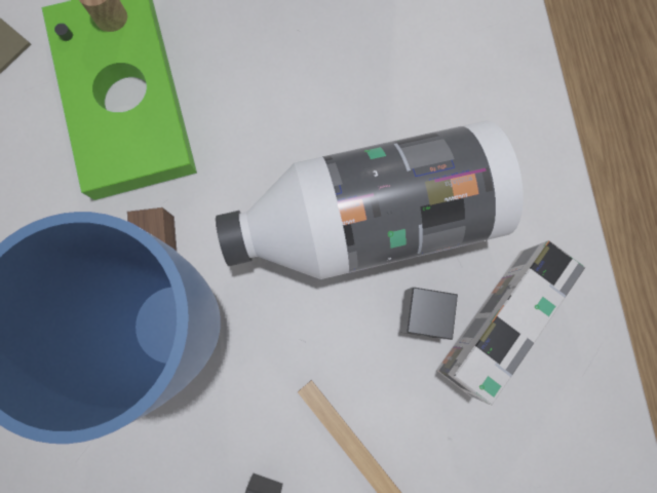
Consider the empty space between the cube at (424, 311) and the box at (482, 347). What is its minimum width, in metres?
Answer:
~0.008 m
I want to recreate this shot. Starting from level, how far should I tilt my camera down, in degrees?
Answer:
~80°
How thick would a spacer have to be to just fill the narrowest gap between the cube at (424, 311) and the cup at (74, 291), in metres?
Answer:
~0.105 m
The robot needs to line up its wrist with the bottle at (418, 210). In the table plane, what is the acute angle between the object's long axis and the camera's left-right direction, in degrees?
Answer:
~13°
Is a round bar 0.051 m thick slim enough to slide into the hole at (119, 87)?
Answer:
No
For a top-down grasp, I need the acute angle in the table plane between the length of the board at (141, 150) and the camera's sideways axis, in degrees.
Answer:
~74°
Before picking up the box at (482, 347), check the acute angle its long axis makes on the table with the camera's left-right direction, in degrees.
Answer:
~52°
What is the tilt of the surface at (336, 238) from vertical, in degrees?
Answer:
~57°
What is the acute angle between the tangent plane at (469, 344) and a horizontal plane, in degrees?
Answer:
~89°
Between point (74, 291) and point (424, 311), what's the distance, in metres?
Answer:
~0.184 m
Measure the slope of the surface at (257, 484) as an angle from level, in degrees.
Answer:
~90°
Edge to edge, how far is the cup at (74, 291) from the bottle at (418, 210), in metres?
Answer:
~0.015 m
